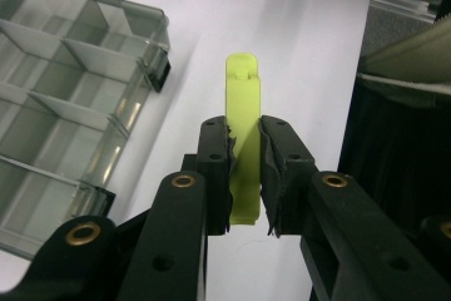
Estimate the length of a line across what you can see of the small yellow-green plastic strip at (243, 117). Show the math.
Physical span ~ 6.1 cm
Opposite edges: (243, 53), (243, 223)
Apparent span = 223 - 53 = 170 px
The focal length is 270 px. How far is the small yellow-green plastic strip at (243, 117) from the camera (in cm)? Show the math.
Distance = focal length * physical span / apparent span = 270 * 6.1 / 170 = 9.7 cm
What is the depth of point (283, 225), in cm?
8.5
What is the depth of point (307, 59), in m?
0.253
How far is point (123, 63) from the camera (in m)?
0.211
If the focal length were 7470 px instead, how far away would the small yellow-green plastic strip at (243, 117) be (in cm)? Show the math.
Distance = focal length * physical span / apparent span = 7470 * 6.1 / 170 = 268.0 cm
